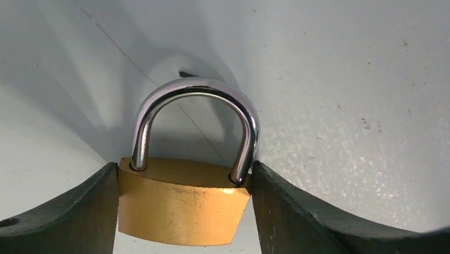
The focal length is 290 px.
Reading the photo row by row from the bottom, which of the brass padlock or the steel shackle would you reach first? the brass padlock
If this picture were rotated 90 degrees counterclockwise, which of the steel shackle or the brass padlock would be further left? the steel shackle
